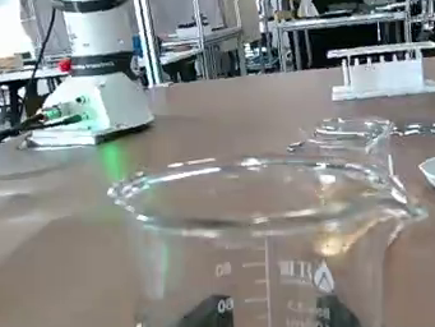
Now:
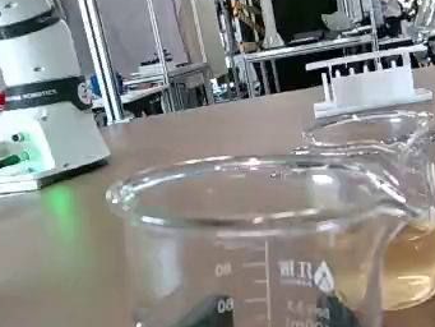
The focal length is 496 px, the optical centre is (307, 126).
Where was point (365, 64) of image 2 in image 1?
[381, 55]
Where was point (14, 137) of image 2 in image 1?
[78, 99]
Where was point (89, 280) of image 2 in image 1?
hidden
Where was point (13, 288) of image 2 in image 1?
[89, 220]
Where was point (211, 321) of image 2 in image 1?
moved
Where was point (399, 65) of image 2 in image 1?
[413, 58]
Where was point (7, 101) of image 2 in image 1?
[72, 69]
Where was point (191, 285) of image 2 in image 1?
moved
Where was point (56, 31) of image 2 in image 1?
[116, 12]
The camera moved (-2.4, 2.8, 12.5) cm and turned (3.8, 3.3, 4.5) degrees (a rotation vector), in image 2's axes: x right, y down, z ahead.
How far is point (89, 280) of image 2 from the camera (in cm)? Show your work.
In image 1: hidden, so can't triangulate
Depth ≈ 37.9 cm
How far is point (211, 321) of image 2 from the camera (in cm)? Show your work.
In image 1: it moved, so can't triangulate
Depth ≈ 11.6 cm
